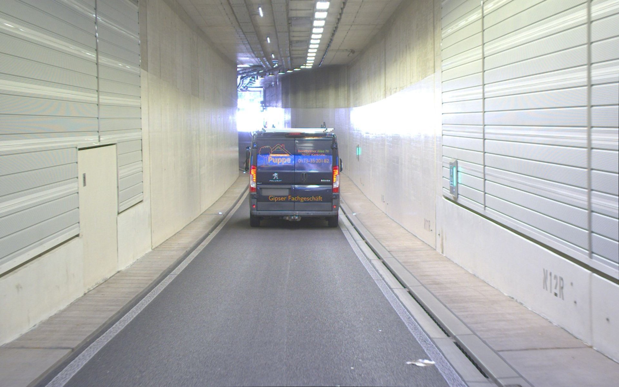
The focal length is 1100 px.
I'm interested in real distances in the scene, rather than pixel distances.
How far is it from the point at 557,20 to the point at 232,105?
28.3 metres

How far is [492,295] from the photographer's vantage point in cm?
1309

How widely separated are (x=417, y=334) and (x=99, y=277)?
14.6 ft

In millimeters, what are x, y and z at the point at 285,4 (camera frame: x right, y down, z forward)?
(-447, -3759, 22666)

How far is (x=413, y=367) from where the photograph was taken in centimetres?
869

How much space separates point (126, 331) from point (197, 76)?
51.7ft

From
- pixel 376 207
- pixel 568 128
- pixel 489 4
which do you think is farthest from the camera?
pixel 376 207

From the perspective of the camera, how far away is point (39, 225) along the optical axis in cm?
1022

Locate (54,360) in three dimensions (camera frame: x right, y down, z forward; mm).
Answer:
(-2001, 1342, 8731)

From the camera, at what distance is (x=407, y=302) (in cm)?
1291

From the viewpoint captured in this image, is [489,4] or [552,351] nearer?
[552,351]

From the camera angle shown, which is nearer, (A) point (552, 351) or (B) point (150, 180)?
(A) point (552, 351)

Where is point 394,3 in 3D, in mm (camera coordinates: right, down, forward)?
(1882, -3989, 23872)

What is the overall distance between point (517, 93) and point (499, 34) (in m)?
1.42

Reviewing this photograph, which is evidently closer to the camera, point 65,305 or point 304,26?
point 65,305

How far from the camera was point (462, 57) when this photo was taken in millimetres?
16386

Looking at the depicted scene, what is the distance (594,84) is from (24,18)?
4.95m

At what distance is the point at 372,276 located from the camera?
1584cm

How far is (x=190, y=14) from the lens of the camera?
24.2m

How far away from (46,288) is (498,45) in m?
6.23

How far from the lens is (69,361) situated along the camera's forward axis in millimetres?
8764

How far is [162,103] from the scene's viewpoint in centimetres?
1950

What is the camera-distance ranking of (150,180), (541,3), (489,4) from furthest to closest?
(150,180), (489,4), (541,3)
